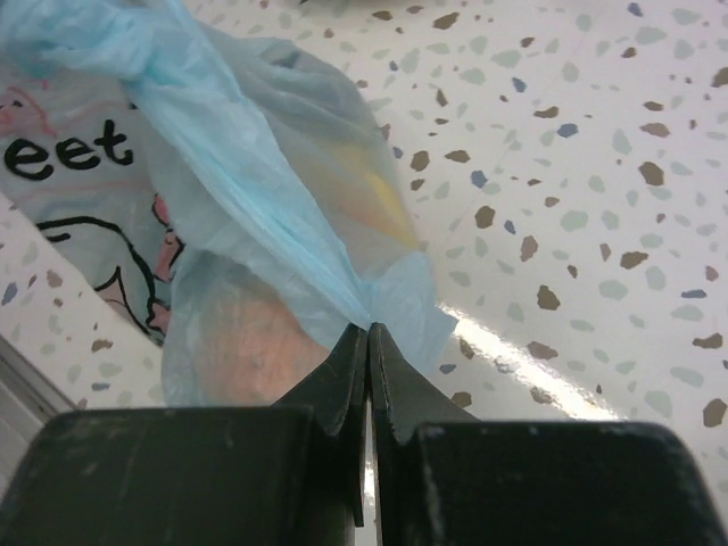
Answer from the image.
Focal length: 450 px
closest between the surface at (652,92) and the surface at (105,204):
surface at (105,204)
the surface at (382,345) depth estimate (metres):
0.119
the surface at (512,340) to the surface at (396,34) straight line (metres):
0.286
